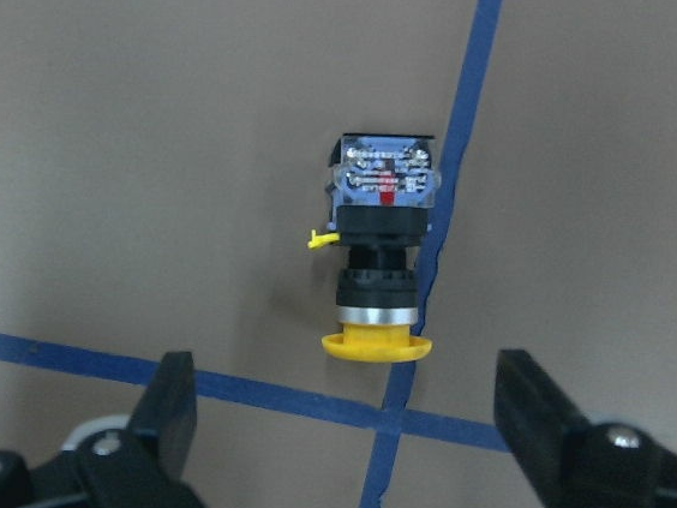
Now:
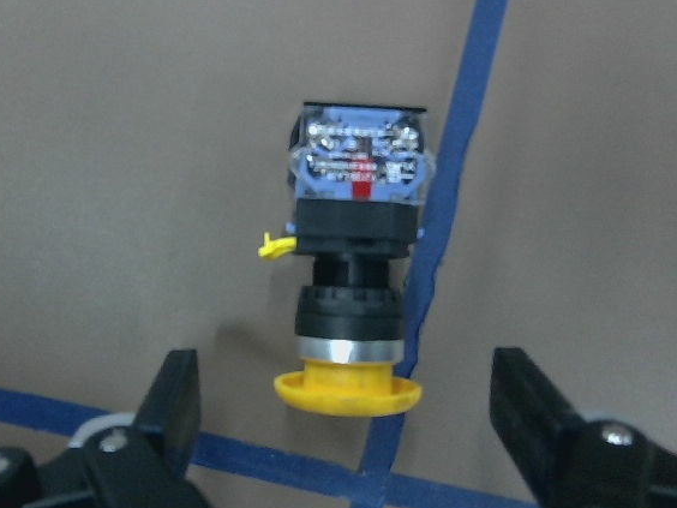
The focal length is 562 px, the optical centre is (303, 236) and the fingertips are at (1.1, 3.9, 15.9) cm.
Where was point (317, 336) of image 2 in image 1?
[354, 306]
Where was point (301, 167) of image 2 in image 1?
[342, 182]
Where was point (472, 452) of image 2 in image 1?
[469, 390]
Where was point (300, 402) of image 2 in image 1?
[343, 355]
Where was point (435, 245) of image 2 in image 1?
[438, 234]
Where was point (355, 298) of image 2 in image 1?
[384, 277]
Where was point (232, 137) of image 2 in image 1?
[282, 155]
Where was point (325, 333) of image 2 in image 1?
[361, 303]
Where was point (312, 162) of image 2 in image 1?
[350, 178]
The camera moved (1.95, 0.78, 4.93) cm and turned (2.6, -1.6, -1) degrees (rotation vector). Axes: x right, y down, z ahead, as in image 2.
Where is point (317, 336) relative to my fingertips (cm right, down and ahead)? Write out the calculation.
Same point in image 1: (354, 306)
Lens distortion: small
Corrected for the turn = (354, 306) rotated by (-2.6, 1.6, 1) degrees = (369, 333)
Parallax in x = 369 - 317 = 52 px
Pixels from centre = 369 - 303 = 66 px
Depth = (focal length × move right - pixels from centre × move ahead) / parallax = (562 × 1.95 - 66 × 4.93) / 52 = (1095.9 - 325.38) / 52 = 770.52 / 52 = 14.8 cm
Right of the camera = (x - centre x) × depth / focal length = (317 - 303) × 14.8 / 562 = 0.4 cm
Down from the camera = (y - centre y) × depth / focal length = (336 - 236) × 14.8 / 562 = 2.6 cm
Offset = (right, down, depth) - fingertips = (0.4, 2.6, 14.8) - (1.1, 3.9, 15.9) = (-0.7, -1.3, -1.1) cm
Between the fingers? maybe
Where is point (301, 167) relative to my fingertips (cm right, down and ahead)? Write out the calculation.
Same point in image 1: (342, 182)
Lens distortion: small
Corrected for the turn = (342, 182) rotated by (-2.6, 1.6, 1) degrees = (358, 208)
Parallax in x = 358 - 301 = 57 px
Pixels from centre = 358 - 303 = 55 px
Depth = (focal length × move right - pixels from centre × move ahead) / parallax = (562 × 1.95 - 55 × 4.93) / 57 = (1095.9 - 271.15) / 57 = 824.75 / 57 = 14.5 cm
Right of the camera = (x - centre x) × depth / focal length = (301 - 303) × 14.5 / 562 = -0.1 cm
Down from the camera = (y - centre y) × depth / focal length = (167 - 236) × 14.5 / 562 = -1.8 cm
Offset = (right, down, depth) - fingertips = (-0.1, -1.8, 14.5) - (1.1, 3.9, 15.9) = (-1.2, -5.7, -1.4) cm
Between the fingers? no
